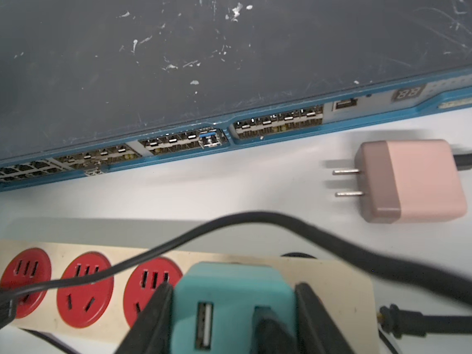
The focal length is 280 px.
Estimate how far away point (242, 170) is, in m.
0.20
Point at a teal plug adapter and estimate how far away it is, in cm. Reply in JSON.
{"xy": [220, 291], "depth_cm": 8.6}
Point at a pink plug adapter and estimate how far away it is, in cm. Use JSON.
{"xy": [409, 181], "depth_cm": 14.9}
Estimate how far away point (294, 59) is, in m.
0.18
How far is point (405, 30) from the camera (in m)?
0.17
